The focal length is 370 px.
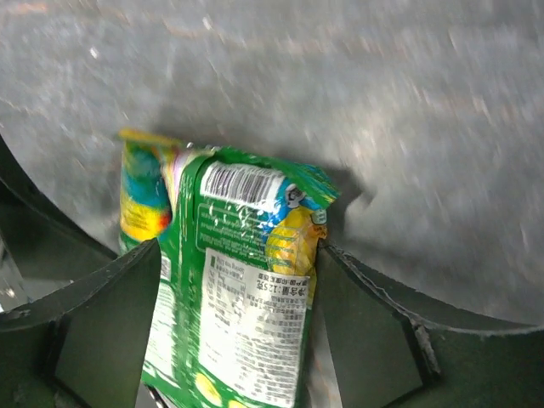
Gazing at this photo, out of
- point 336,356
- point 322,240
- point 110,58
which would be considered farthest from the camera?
point 110,58

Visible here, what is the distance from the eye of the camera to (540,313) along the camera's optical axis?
0.13 m

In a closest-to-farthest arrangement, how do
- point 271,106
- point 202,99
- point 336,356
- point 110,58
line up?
point 336,356 < point 271,106 < point 202,99 < point 110,58

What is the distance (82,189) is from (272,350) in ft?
0.64

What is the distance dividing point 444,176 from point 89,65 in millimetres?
237

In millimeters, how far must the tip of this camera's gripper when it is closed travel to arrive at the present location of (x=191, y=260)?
26

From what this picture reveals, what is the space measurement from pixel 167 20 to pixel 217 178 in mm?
117

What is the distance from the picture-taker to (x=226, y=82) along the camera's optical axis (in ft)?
0.61

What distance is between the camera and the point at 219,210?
0.15 meters

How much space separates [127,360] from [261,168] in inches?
3.24

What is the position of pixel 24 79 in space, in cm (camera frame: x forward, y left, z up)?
(30.1, 21.6, 10.9)

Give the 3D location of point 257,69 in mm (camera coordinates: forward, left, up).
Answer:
(176, 8, 64)

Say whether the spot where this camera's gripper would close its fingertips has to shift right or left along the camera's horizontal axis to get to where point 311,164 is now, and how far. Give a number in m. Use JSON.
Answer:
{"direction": "right", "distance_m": 0.032}

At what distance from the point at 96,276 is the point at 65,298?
0.02 metres

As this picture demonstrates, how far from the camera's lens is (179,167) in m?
0.16

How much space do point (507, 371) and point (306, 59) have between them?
14.2 centimetres

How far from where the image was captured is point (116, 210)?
242 millimetres

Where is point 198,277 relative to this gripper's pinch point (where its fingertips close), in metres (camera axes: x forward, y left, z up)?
(0.012, 0.018, -0.015)

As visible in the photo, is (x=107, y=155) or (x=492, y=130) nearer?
(x=492, y=130)

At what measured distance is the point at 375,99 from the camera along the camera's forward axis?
14.8 cm

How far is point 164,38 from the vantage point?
0.21 metres

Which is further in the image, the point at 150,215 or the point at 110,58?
the point at 110,58

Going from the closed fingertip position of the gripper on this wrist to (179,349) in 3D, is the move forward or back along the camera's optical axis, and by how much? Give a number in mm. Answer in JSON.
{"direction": "forward", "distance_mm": 28}

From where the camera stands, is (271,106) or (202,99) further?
(202,99)

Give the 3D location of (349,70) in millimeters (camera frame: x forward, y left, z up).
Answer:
(153, -31, 54)

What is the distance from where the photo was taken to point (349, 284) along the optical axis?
0.10 meters

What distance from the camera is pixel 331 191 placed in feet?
0.47
